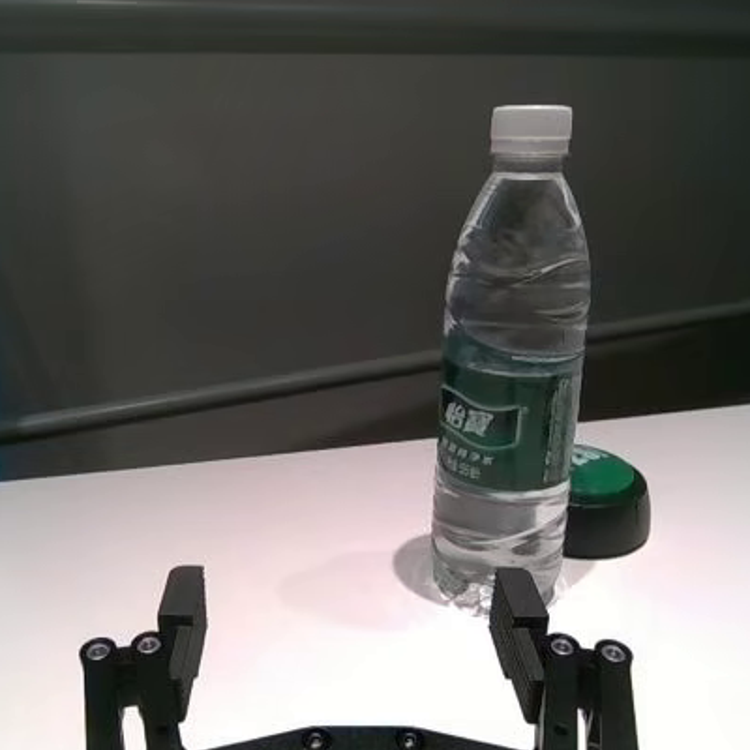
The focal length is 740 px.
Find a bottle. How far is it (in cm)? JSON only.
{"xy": [518, 291], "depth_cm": 28.2}
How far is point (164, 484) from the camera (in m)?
0.487
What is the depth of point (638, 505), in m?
0.391
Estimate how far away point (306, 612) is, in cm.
35.5
